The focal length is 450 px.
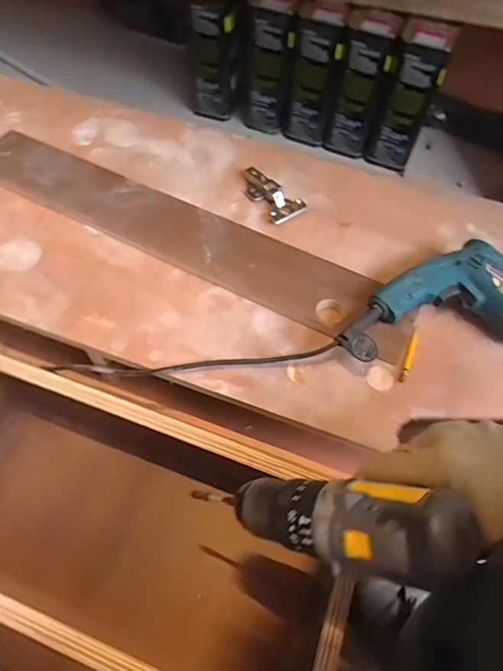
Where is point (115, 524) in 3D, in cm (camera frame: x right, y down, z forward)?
(-16.4, 22.8, 54.1)

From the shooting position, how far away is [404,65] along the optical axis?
2.506 ft

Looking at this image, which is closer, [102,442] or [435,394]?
[435,394]

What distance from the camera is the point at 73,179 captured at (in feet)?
2.310

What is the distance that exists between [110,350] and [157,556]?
0.254 m

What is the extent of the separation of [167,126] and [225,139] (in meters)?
0.121

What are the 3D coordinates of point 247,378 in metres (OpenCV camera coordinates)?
(-0.005, 0.053, 0.547)

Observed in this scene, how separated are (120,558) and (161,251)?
39.5 centimetres

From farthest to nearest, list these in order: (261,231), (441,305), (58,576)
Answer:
(261,231), (441,305), (58,576)

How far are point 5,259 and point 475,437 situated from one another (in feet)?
2.076

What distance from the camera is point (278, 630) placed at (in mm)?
504

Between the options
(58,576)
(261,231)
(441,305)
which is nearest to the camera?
(58,576)

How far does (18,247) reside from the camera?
0.656 metres

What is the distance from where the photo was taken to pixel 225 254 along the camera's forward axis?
61.9 cm

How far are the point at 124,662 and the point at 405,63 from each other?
2.993 feet

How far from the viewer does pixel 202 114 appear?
1.039 meters

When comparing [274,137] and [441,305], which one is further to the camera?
[274,137]

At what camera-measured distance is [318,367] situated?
55.9 cm

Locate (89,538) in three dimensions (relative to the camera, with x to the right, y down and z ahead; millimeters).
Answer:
(-193, 242, 535)

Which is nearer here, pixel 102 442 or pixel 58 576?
pixel 58 576

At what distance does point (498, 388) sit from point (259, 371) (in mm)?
293

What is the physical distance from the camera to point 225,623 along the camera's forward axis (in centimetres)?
50.1

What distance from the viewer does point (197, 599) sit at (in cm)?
51.1
